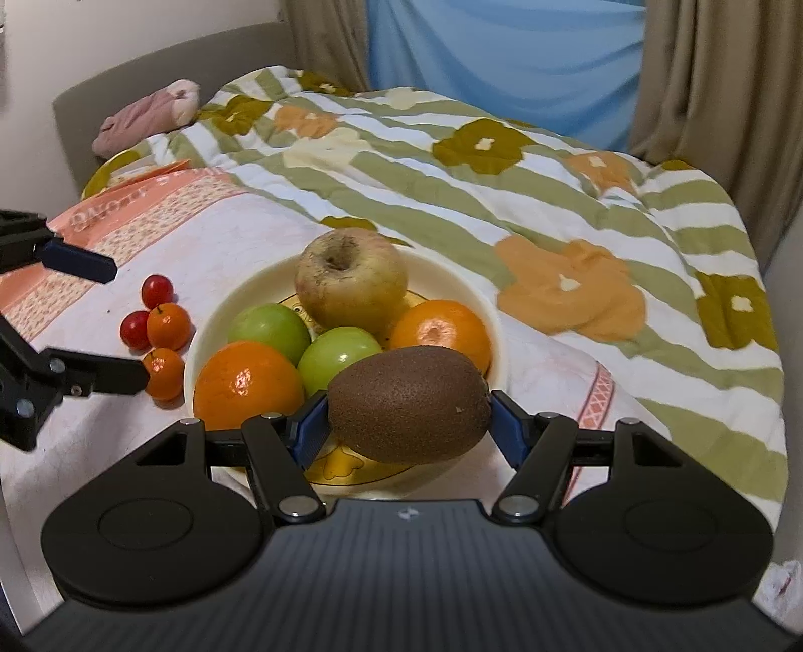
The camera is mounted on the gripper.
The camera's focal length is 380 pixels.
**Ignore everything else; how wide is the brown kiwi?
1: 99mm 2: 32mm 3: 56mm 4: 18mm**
3: 56mm

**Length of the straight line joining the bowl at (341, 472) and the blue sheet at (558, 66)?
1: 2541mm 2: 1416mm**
2: 1416mm

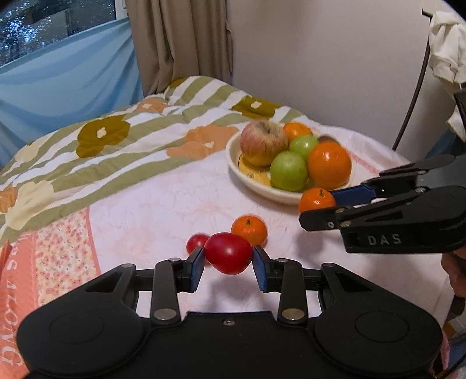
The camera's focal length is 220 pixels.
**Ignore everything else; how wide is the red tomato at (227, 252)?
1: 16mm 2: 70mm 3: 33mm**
3: 33mm

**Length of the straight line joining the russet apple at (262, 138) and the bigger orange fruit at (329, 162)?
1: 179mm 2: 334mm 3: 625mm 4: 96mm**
4: 96mm

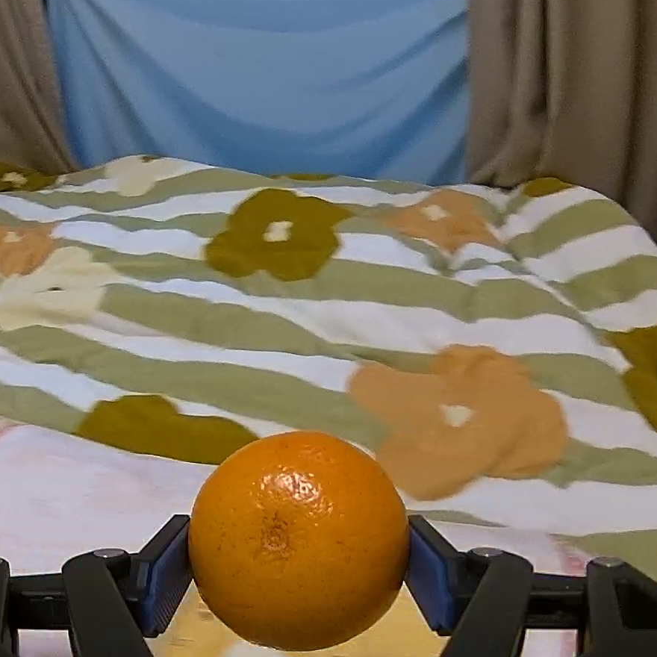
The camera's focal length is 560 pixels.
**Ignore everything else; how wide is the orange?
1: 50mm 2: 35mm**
1: 50mm

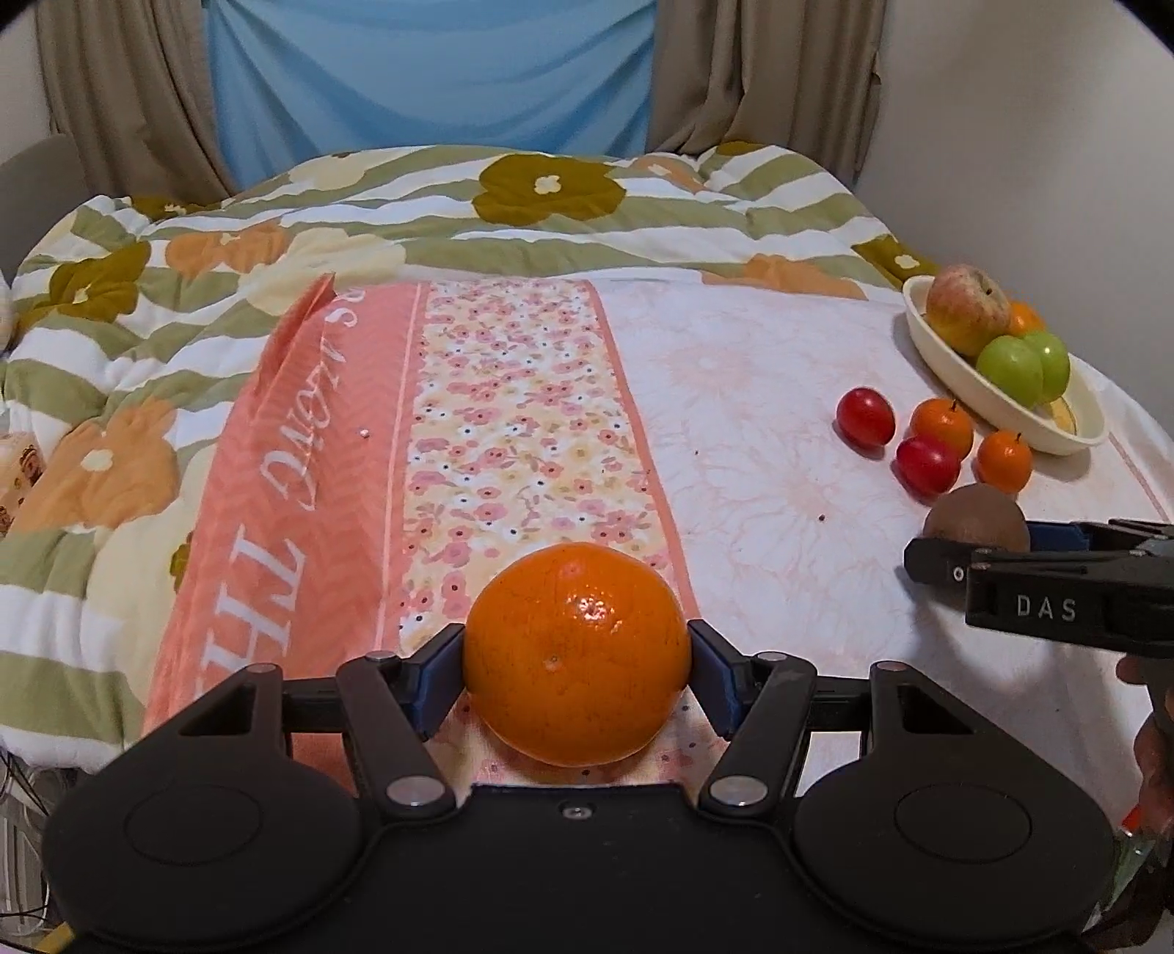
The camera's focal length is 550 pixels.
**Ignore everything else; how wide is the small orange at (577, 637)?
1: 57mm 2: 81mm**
1: 57mm

